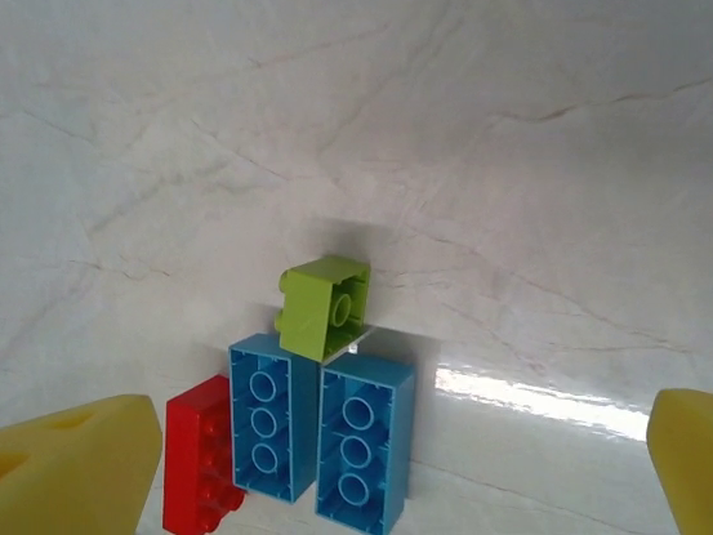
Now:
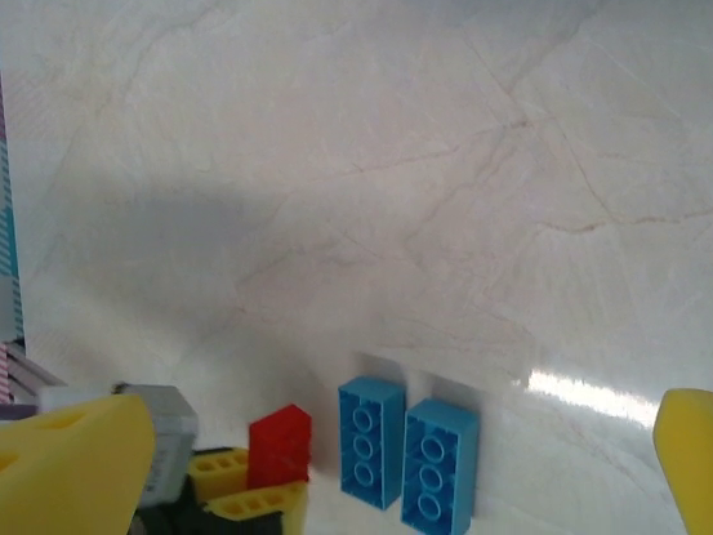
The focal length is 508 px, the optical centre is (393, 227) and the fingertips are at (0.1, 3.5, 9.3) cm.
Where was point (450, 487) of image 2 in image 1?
[380, 461]
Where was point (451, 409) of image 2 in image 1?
[381, 361]
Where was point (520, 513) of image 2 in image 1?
[466, 484]
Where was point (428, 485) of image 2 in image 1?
[352, 461]
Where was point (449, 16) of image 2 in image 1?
out of view
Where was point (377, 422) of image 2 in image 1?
[282, 387]
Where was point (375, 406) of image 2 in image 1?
[280, 366]
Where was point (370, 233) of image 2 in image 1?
[271, 148]
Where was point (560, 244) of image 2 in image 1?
[519, 137]
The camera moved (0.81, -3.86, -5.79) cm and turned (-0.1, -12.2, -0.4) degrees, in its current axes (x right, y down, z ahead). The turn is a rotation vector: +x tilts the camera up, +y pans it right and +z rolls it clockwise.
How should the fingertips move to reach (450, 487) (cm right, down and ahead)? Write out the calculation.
Match in image 1: (380, 461)
Lens distortion: small
Corrected for the turn = (380, 461) rotated by (0.1, 12.2, 0.4) degrees = (488, 464)
Disparity in x = 488 - 450 = 38 px
Pixels from centre = 488 - 393 = 95 px
Depth = (focal length × move right - pixels from centre × move ahead) / disparity = (508 × 0.81 - 95 × (-5.79)) / 38 = (411.48 - (-550.05)) / 38 = 961.53 / 38 = 25.3 cm
Right of the camera ≈ 2.9 cm
Down from the camera ≈ 13.1 cm
From the fingertips = (right, down, depth) - fingertips = (2.9, 13.1, 25.3) - (0.1, 3.5, 9.3) = (2.8, 9.6, 16.0) cm
Between the fingers? no
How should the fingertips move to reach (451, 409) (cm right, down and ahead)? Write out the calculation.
Match in image 1: (381, 361)
Lens distortion: small
Corrected for the turn = (381, 361) rotated by (0.1, 12.2, 0.4) degrees = (489, 363)
Disparity in y = 363 - 409 = -46 px
Pixels from centre = 363 - 227 = 136 px
Depth = (focal length × move down - pixels from centre × move ahead) / disparity = (508 × (-3.86) - 136 × (-5.79)) / (-46) = (-1960.88 - (-787.44)) / (-46) = -1173.44 / (-46) = 25.5 cm
Right of the camera = (x - centre x) × depth / focal length = (451 - 393) × 25.5 / 508 = 2.9 cm
Down from the camera = (y - centre y) × depth / focal length = (409 - 227) × 25.5 / 508 = 9.1 cm
From the fingertips = (right, down, depth) - fingertips = (2.9, 9.1, 25.5) - (0.1, 3.5, 9.3) = (2.8, 5.6, 16.2) cm
Between the fingers? no
